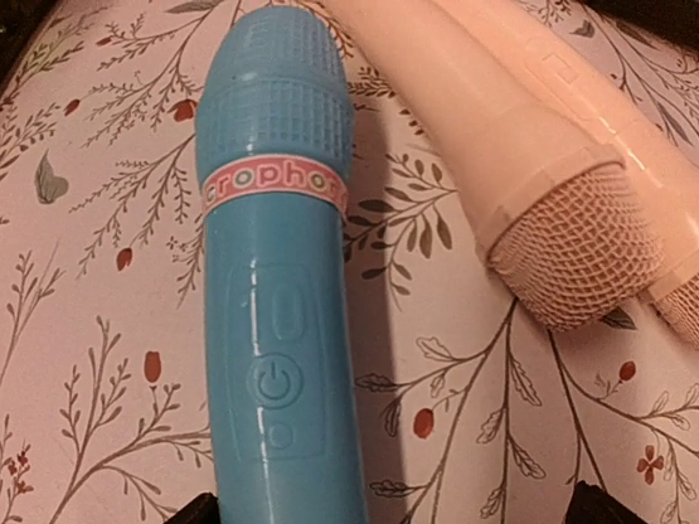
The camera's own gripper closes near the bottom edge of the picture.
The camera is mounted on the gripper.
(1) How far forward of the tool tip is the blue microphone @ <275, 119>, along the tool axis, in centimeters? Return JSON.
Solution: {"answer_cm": 3.8}
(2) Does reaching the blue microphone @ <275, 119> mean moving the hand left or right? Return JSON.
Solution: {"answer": "left"}
